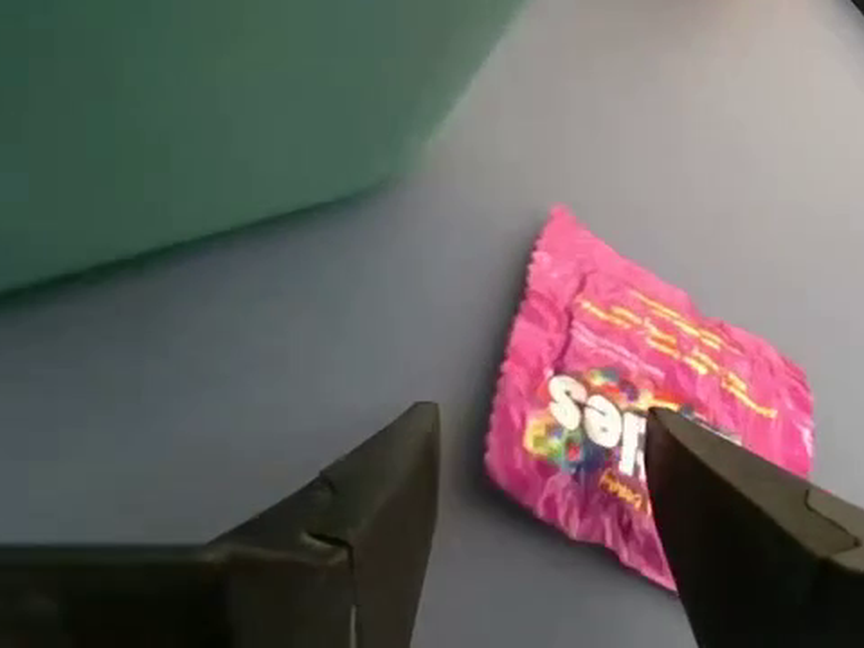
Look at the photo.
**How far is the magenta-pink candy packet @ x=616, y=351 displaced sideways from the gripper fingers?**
right 1.6 centimetres

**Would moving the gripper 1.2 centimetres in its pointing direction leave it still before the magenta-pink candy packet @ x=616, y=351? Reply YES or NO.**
YES

